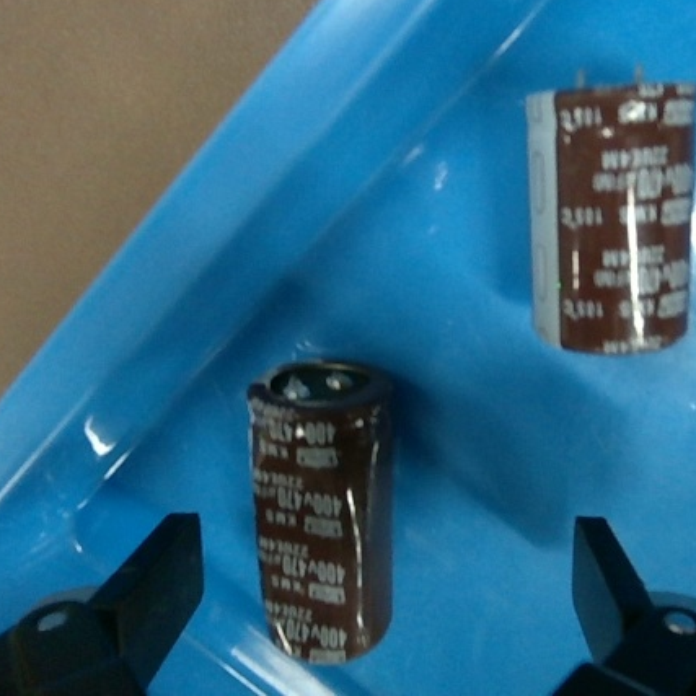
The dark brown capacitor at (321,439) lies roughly 2 inches from the fingertips.
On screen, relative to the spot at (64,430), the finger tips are lower.
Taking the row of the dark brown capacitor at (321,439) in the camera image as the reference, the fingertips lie below it.
